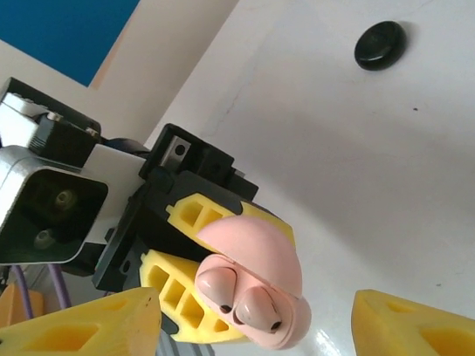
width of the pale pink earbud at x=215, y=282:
0.014 m
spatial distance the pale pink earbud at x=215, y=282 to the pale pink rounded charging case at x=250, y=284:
0.013 m
